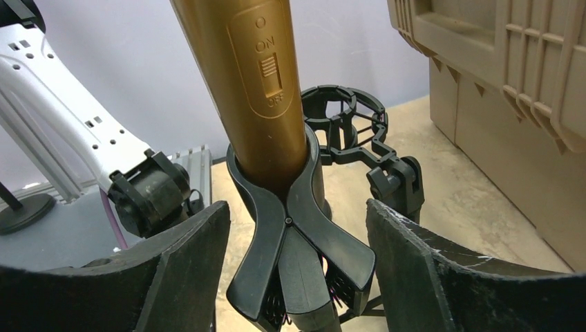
### I'd like the distance from the camera to the gold microphone. (Unit: inches)
3.3

### How far is the gold microphone displaced sideways from the gripper fingers? (Unit: inches) Use signs: + is right.
-0.6

